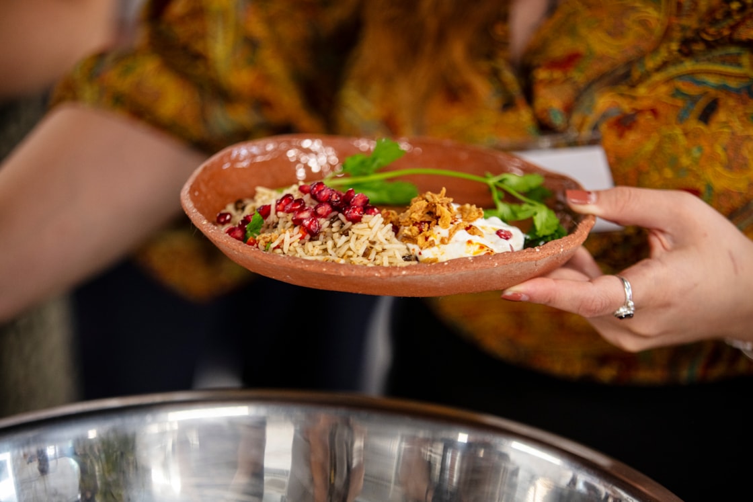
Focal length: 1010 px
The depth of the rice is 0.490 m.
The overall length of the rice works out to 0.094 m.
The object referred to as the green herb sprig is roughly 0.124 m long.
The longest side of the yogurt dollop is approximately 0.055 m.
